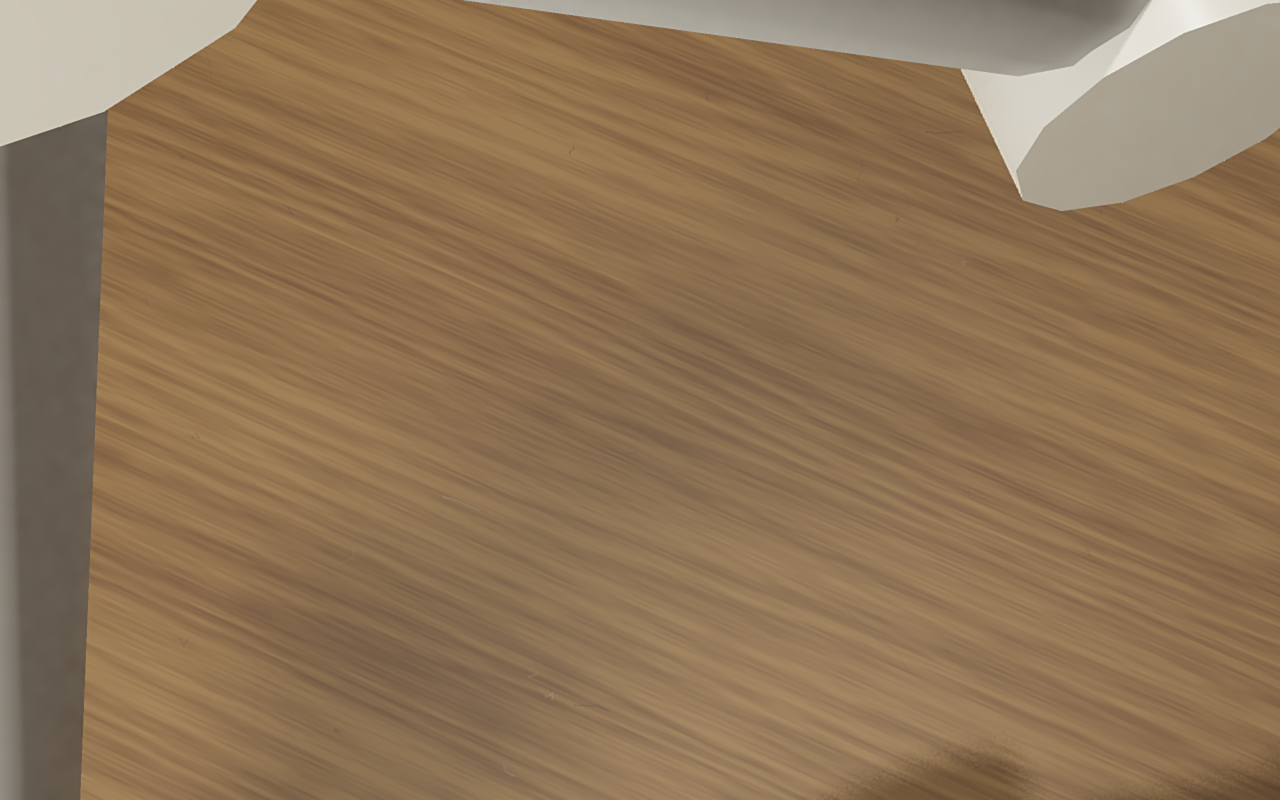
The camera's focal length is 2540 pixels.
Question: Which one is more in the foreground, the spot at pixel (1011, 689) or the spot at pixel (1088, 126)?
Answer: The spot at pixel (1088, 126)

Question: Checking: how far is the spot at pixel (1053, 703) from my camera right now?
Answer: 0.705 meters

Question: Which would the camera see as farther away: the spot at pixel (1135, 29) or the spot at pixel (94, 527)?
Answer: The spot at pixel (94, 527)

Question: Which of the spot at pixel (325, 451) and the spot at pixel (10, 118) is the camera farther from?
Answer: The spot at pixel (325, 451)

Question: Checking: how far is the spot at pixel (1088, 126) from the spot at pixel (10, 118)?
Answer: 0.208 meters

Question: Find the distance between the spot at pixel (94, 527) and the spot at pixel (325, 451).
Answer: 0.069 meters

